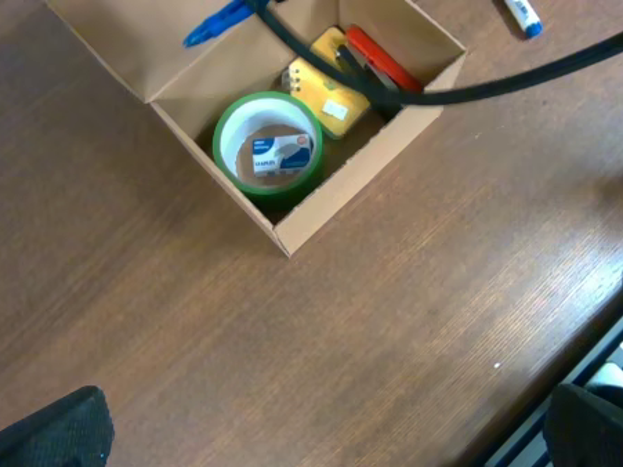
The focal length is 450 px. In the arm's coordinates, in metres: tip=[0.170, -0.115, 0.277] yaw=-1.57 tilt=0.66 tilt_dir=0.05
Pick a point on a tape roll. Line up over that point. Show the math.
Tape roll: at (264, 109)
Spot straight below the gripper: (345, 357)
Offset right in the picture ≈ -0.070 m
Offset up in the picture ≈ 0.207 m
Picture right, in the arm's axes = (cos(yaw), sin(yaw)) = (cos(-1.57), sin(-1.57)) = (0.001, -1.000)
Picture up, in the arm's axes = (-sin(yaw), cos(yaw)) = (1.000, 0.001)
Move = offset right · picture right + offset up · picture up = -0.070 · (0.001, -1.000) + 0.207 · (1.000, 0.001) = (0.207, 0.070) m
Goal = tip + move = (0.170, -0.115) + (0.207, 0.070) = (0.377, -0.045) m
Length of the move = √(0.207² + 0.070²) = 0.219 m
Lined up before moving (within 0.02 m)? 0.219 ≥ 0.02, so no
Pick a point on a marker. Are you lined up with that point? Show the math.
Marker: at (524, 22)
Spot straight below the gripper: (345, 357)
Offset right in the picture ≈ 0.167 m
Offset up in the picture ≈ 0.309 m
Picture right, in the arm's axes = (cos(yaw), sin(yaw)) = (cos(-1.57), sin(-1.57)) = (0.001, -1.000)
Picture up, in the arm's axes = (-sin(yaw), cos(yaw)) = (1.000, 0.001)
Move = offset right · picture right + offset up · picture up = 0.167 · (0.001, -1.000) + 0.309 · (1.000, 0.001) = (0.309, -0.167) m
Goal = tip + move = (0.170, -0.115) + (0.309, -0.167) = (0.479, -0.282) m
Length of the move = √(0.309² + (-0.167)²) = 0.351 m
Lined up (within 0.02 m)? 0.351 ≥ 0.02, so no
